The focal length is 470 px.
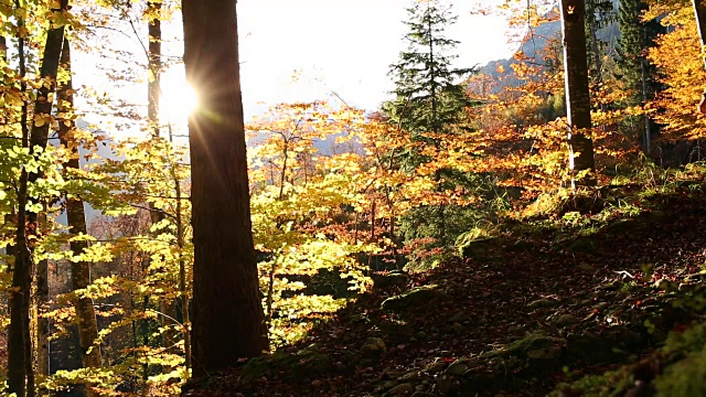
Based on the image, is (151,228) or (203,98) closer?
(203,98)

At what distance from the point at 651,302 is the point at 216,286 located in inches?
150

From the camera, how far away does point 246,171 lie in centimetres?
523

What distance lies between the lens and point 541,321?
3928mm

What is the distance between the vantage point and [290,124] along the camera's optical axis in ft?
29.7

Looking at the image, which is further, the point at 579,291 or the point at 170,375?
the point at 170,375

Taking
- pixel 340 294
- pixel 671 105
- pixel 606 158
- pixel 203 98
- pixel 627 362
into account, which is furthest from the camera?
pixel 606 158

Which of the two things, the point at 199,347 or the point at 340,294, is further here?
the point at 340,294

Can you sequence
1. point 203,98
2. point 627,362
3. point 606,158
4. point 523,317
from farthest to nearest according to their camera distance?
point 606,158
point 203,98
point 523,317
point 627,362

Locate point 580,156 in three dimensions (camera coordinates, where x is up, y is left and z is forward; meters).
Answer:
(0.70, -3.78, 7.82)

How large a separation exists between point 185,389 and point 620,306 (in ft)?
12.6

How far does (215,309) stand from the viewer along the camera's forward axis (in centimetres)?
483

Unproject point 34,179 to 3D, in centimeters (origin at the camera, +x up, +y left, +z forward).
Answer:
(25, 417, 618)

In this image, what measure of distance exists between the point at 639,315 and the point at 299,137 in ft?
22.6

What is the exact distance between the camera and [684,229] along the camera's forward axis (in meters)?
5.74

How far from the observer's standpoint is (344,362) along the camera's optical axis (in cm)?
423

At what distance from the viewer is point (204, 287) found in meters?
4.87

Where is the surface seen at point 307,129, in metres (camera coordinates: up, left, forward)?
(1.35, 0.90, 9.23)

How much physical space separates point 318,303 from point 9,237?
452 cm

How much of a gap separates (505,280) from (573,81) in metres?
4.34

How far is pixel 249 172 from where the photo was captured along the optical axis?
29.3 ft

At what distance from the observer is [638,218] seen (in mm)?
6223

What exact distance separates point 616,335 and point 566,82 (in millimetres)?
6158
